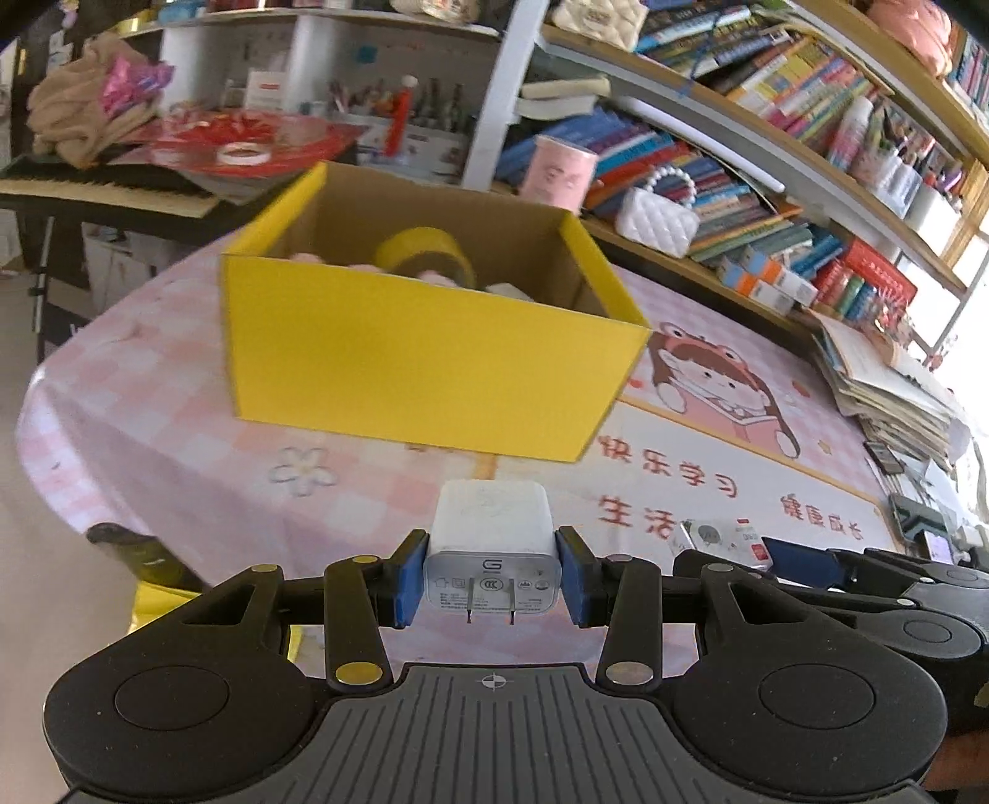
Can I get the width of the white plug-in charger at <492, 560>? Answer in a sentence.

The width of the white plug-in charger at <492, 560> is 3.6 cm.

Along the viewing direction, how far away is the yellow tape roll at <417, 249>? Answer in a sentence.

From the lens, the yellow tape roll at <417, 249> is about 31.5 cm away.

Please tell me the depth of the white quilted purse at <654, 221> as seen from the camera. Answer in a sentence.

The white quilted purse at <654, 221> appears at a camera distance of 64.1 cm.

